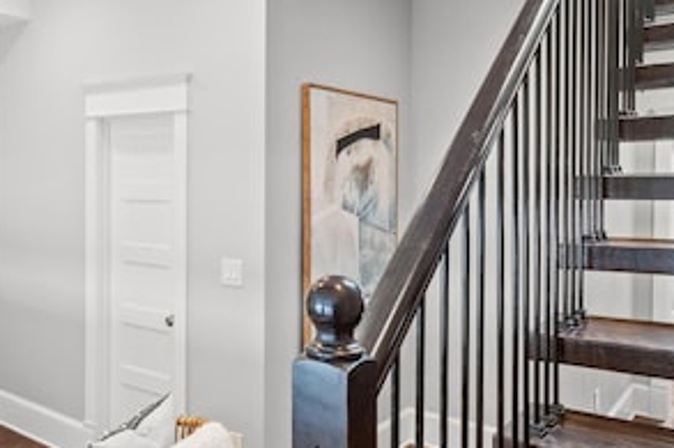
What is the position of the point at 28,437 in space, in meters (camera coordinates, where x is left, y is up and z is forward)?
(1.94, -1.35, 4.12)

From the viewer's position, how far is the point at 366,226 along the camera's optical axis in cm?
400

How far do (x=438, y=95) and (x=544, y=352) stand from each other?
2.96 metres

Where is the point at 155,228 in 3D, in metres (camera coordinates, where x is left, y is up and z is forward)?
(1.00, -0.03, 3.64)

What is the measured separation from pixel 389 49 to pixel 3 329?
122 inches

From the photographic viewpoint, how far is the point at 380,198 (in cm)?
414

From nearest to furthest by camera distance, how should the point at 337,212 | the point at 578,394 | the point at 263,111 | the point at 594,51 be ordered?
the point at 594,51 < the point at 263,111 < the point at 337,212 < the point at 578,394

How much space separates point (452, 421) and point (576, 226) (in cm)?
285

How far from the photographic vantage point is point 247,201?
3179 mm

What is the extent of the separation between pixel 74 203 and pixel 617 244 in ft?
9.74

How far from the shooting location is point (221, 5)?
3.20m

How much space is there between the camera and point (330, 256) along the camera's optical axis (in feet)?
11.9

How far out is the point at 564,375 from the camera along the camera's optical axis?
4.45m

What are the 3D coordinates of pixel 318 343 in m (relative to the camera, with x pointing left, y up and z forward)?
(0.03, -0.16, 0.94)

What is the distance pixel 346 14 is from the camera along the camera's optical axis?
3.76 meters

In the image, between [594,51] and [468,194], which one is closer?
[468,194]

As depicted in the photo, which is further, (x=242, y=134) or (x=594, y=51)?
(x=242, y=134)

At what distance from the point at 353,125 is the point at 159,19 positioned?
1.19 metres

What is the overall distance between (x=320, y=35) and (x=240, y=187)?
942mm

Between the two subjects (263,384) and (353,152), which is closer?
(263,384)

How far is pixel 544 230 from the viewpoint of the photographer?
1.81 metres

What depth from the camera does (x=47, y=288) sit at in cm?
406

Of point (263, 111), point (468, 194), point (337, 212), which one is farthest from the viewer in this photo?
point (337, 212)
